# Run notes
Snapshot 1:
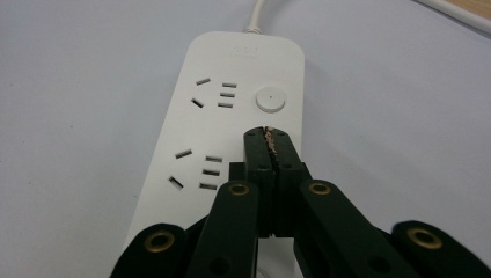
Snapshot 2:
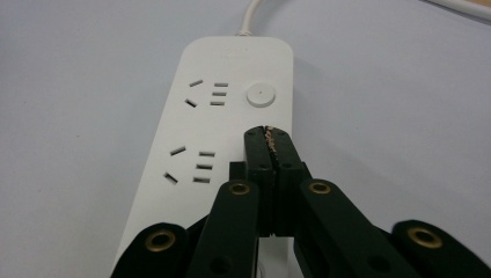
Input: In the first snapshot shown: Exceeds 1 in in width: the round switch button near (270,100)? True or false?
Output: False
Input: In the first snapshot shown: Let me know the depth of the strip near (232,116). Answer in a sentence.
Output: The z-distance from the camera to the strip near (232,116) is 4.8 in.
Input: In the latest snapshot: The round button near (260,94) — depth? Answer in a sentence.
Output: Looking through the camera, the round button near (260,94) is about 5.1 in away.
